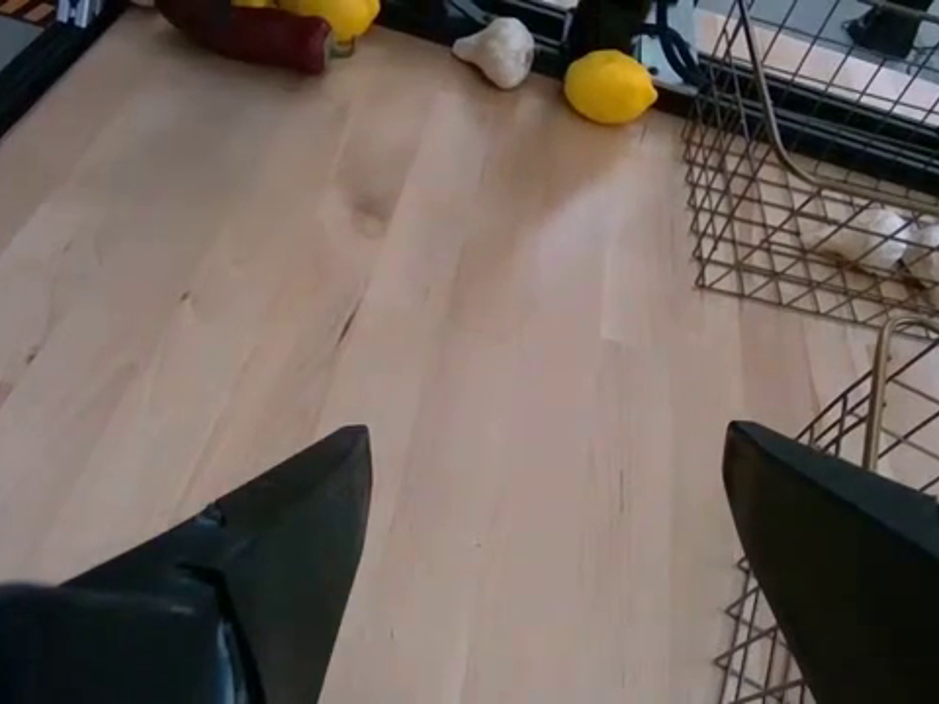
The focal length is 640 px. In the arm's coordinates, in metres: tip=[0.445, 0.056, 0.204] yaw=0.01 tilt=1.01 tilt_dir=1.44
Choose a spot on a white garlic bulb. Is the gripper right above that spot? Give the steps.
White garlic bulb: at (495, 49)
Going straight down, the gripper lands at: (406, 671)
Gap right in the picture ≈ 0.033 m
Gap up in the picture ≈ 0.422 m
Picture right, in the arm's axes = (cos(yaw), sin(yaw)) = (cos(0.01), sin(0.01)) = (1.000, 0.010)
Picture up, in the arm's axes = (-sin(yaw), cos(yaw)) = (-0.010, 1.000)
Move = gap right × picture right + gap up × picture up = 0.033 × (1.000, 0.010) + 0.422 × (-0.010, 1.000) = (0.029, 0.422) m
New position = tip + move = (0.445, 0.056) + (0.029, 0.422) = (0.474, 0.478) m
Length of the move = √(0.029² + 0.422²) = 0.423 m
Lined up (within 0.02 m)? 0.423 ≥ 0.02, so no
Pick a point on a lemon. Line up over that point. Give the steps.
Lemon: at (609, 87)
Going straight down, the gripper lands at: (406, 671)
Gap right in the picture ≈ 0.119 m
Gap up in the picture ≈ 0.393 m
Picture right, in the arm's axes = (cos(yaw), sin(yaw)) = (cos(0.01), sin(0.01)) = (1.000, 0.010)
Picture up, in the arm's axes = (-sin(yaw), cos(yaw)) = (-0.010, 1.000)
Move = gap right × picture right + gap up × picture up = 0.119 × (1.000, 0.010) + 0.393 × (-0.010, 1.000) = (0.115, 0.394) m
New position = tip + move = (0.445, 0.056) + (0.115, 0.394) = (0.560, 0.450) m
Length of the move = √(0.115² + 0.394²) = 0.410 m
Already lined up (within 0.02 m)? 0.410 ≥ 0.02, so no
